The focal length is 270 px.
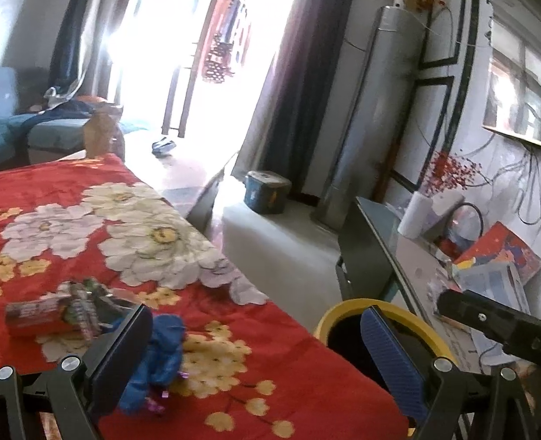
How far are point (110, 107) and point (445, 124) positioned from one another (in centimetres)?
169.6

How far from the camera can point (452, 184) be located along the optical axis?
3.032ft

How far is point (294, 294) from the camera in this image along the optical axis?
48.89 inches

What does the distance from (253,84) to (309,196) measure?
4.554ft

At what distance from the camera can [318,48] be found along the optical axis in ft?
5.637

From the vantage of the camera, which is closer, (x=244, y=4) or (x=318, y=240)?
(x=318, y=240)

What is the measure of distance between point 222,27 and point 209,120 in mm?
1054

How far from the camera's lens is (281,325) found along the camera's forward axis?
266 millimetres

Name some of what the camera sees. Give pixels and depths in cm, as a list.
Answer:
- glossy red cloth (41, 218): 29.4 cm
- crumpled blue wrapper (161, 353): 15.1 cm

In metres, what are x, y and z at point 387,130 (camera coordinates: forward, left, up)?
(1.734, -0.852, 0.652)

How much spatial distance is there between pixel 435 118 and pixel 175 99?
2.176 m

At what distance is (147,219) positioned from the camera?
0.371 m

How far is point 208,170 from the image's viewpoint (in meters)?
1.203

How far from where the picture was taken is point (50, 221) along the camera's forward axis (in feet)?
0.972

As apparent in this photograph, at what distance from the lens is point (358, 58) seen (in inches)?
68.18

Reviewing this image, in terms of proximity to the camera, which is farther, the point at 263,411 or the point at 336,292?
the point at 336,292

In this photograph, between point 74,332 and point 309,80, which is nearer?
point 74,332

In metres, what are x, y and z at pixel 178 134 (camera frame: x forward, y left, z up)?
(2.404, 0.879, 0.835)
